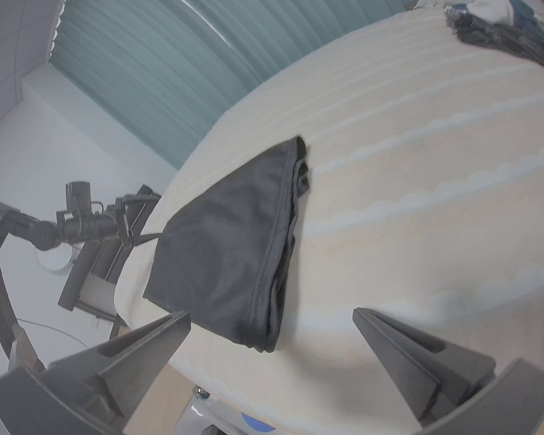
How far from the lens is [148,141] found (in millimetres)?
1924

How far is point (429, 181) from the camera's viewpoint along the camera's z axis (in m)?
0.109

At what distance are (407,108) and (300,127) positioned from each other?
0.170 meters

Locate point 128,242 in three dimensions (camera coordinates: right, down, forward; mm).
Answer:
(-317, 53, 326)

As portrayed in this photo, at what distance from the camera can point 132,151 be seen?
1.797 meters

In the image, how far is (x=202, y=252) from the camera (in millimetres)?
213

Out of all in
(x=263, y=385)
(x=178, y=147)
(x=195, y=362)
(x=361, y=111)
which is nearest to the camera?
(x=263, y=385)

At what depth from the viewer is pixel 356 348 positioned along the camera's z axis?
8.3 cm

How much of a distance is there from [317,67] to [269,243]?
0.668 m

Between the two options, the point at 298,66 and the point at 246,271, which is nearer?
the point at 246,271

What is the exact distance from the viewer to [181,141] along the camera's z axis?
1.922 meters

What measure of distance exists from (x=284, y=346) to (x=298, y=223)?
106 millimetres

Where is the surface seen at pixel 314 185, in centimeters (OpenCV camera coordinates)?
(4.5, -3.4, 18.7)

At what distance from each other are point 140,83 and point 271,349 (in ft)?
7.652

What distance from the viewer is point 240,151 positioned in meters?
0.404

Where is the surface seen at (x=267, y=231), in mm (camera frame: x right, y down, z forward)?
(-4, 13, 167)

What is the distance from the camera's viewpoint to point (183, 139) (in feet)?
6.203

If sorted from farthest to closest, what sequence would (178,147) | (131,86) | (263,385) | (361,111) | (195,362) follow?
1. (178,147)
2. (131,86)
3. (361,111)
4. (195,362)
5. (263,385)

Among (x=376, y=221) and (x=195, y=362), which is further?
(x=195, y=362)

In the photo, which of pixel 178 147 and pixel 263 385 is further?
pixel 178 147

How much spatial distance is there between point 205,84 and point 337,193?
1832 mm

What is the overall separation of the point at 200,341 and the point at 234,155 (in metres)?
0.381

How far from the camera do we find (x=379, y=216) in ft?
0.403
